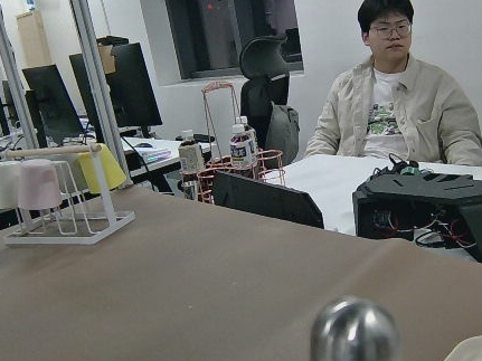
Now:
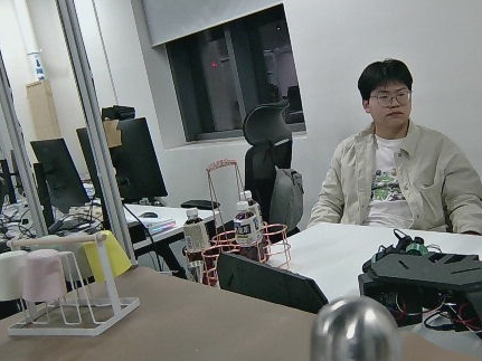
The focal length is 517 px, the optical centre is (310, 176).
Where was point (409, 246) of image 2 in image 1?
[404, 169]
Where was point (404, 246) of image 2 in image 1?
[399, 169]
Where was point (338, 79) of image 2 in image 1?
[338, 16]
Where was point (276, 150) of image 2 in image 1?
[273, 86]
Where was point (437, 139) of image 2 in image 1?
[436, 74]
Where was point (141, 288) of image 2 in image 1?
[136, 204]
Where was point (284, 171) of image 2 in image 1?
[280, 107]
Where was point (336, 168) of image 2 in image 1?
[333, 102]
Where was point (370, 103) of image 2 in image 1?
[370, 35]
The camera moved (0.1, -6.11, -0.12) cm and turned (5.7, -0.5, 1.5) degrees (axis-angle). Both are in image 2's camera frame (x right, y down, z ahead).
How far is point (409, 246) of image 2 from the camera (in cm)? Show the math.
Same point in image 1: (404, 169)
Lens distortion: small
With the camera's turn undone = (404, 169) rotated by (-5.7, 0.5, -1.5) degrees = (409, 218)
Parallax in y = 218 - 246 = -28 px
Pixels from centre = 218 - 176 = 42 px
Depth = (focal length * move down - pixels from centre * move ahead) / parallax = (517 * (-6.11) - 42 * (-0.12)) / (-28) = (-3158.87 - (-5.04)) / (-28) = -3153.83 / (-28) = 112.6 cm
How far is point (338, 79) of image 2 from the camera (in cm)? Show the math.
Same point in image 1: (338, 16)
Lens distortion: small
With the camera's turn undone = (338, 16) rotated by (-5.7, 0.5, -1.5) degrees = (338, 70)
Parallax in y = 70 - 79 = -9 px, too small to triangulate
Estimated depth: about 306.5 cm
